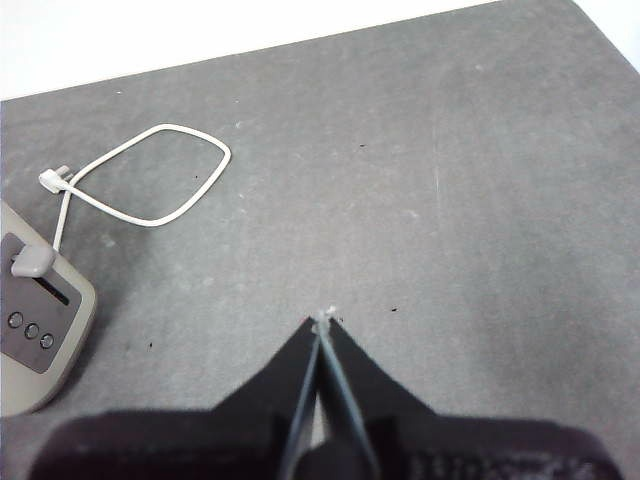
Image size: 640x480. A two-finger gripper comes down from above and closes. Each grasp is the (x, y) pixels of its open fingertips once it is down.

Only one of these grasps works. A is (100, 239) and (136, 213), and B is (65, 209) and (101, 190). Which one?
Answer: B

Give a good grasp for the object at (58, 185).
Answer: [[80, 210], [99, 195]]

